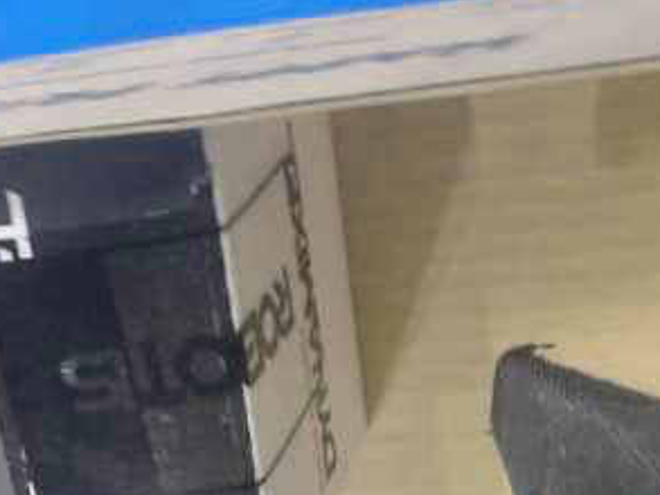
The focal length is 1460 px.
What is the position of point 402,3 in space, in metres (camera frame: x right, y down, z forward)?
(0.009, -0.030, 0.184)

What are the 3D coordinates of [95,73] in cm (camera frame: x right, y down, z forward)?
(-2.6, -2.0, 16.5)

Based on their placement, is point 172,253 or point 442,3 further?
point 442,3

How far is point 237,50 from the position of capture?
165 millimetres

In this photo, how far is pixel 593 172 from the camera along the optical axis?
7.34 inches

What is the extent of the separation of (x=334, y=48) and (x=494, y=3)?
0.022 metres

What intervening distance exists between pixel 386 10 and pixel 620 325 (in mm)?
50

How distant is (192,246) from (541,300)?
0.066m

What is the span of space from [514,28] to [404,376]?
0.067 metres

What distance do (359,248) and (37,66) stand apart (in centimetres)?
4.8

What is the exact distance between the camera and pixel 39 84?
16.4cm

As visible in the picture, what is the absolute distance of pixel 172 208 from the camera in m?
0.140

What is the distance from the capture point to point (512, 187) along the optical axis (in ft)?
0.619

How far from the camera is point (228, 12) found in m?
0.188

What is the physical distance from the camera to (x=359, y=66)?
0.138 metres

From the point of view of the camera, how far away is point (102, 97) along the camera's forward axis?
0.479 feet

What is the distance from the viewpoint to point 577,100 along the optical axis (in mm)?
184

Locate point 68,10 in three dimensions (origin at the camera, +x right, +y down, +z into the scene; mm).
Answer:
(-34, -31, 191)

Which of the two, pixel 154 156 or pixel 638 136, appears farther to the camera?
pixel 638 136

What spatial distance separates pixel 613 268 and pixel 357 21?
4.7 centimetres

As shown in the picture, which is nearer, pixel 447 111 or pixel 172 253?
pixel 172 253
